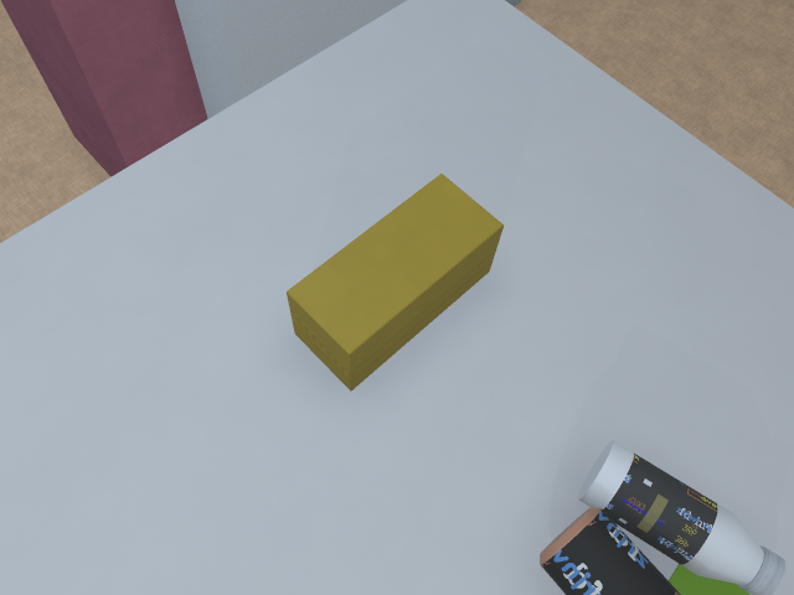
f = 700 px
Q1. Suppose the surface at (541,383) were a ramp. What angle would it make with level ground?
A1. about 0°

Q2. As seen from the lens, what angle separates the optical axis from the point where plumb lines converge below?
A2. about 28°

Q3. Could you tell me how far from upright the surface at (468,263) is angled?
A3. about 1°

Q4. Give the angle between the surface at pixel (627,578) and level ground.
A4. about 1°

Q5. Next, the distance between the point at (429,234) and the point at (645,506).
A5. about 23 cm

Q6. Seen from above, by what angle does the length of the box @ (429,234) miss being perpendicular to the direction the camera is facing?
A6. about 44°

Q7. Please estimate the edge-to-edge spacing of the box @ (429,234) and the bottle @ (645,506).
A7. about 16 cm

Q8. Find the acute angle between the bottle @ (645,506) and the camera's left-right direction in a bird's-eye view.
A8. about 33°

